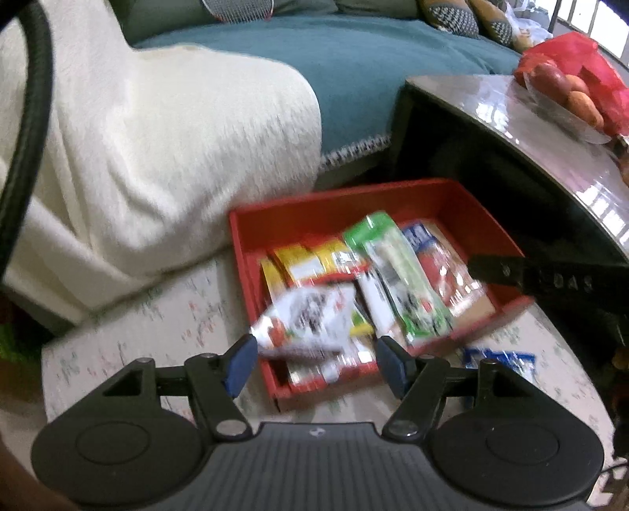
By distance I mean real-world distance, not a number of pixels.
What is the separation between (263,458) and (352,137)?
344 millimetres

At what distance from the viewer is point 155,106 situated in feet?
0.71

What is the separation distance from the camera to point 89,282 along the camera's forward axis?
210 mm

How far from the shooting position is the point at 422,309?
0.26 meters

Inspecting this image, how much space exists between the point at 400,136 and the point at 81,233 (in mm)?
413

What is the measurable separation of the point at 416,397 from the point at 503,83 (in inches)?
26.37

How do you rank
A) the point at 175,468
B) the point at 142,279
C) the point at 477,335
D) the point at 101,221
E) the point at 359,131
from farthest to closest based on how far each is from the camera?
the point at 359,131, the point at 142,279, the point at 477,335, the point at 101,221, the point at 175,468

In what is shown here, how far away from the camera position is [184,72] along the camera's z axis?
0.27m

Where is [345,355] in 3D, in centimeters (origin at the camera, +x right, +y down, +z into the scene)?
(1.9, 5.7, 19.3)

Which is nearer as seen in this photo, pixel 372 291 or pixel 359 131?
pixel 372 291

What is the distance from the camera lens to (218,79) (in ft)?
0.81

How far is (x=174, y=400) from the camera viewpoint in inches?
8.74

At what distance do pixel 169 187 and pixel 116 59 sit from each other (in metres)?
0.21

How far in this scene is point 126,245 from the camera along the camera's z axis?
0.20 metres

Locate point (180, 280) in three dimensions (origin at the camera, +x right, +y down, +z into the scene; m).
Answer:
(-0.151, 0.010, 0.300)

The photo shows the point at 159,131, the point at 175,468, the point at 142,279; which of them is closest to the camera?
the point at 175,468

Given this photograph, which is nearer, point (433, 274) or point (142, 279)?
point (142, 279)

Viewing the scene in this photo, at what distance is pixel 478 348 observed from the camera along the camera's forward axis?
261 millimetres

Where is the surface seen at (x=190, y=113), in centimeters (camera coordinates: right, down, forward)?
(-11.3, -14.2, 21.7)

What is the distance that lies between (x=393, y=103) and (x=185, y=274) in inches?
13.30

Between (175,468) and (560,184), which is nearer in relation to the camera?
(175,468)

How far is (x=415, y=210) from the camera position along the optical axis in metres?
0.36

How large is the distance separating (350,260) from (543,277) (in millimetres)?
184
